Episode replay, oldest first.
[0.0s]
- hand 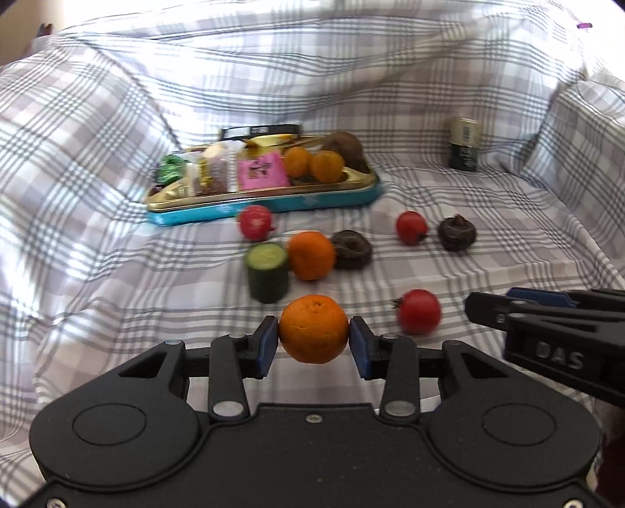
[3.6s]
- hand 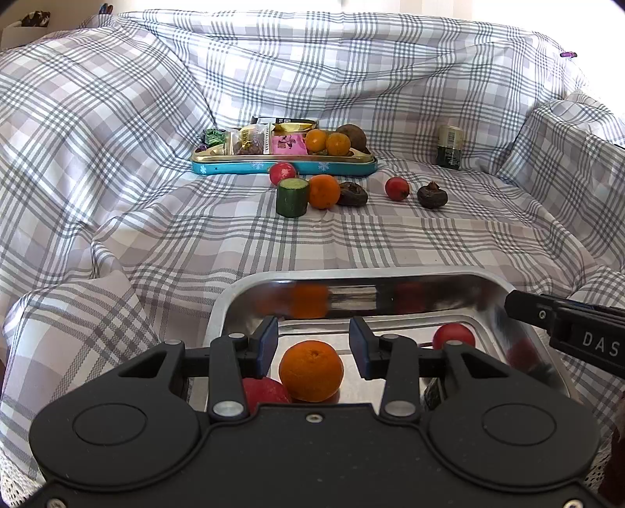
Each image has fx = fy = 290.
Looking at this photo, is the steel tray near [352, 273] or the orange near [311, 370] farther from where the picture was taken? It's the steel tray.
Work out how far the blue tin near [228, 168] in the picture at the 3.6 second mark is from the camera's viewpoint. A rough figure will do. I'd estimate 16 in.
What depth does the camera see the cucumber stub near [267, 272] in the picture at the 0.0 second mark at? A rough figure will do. Somewhere near 8 in.
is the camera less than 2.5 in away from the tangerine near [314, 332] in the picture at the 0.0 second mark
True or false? False.
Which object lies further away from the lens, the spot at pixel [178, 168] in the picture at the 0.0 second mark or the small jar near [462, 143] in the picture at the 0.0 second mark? The small jar near [462, 143] in the picture at the 0.0 second mark is the farther one.
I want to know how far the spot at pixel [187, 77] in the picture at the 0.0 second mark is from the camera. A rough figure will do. 15 in.
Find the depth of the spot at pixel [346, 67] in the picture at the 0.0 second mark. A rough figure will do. The depth is 16 in.
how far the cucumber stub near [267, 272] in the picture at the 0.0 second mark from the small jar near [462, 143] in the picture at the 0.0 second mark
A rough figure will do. roughly 16 in
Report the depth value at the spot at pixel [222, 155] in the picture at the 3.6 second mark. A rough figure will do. Depth: 17 in.
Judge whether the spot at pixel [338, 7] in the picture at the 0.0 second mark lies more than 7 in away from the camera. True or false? True.
